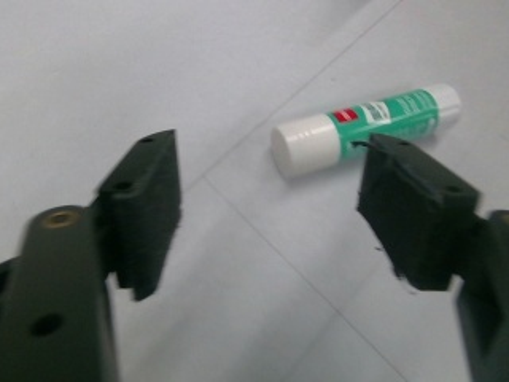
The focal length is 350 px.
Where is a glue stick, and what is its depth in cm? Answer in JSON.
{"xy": [312, 140], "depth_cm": 16.1}
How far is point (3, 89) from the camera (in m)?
0.17
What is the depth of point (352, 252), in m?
0.17
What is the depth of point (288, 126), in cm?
16.2
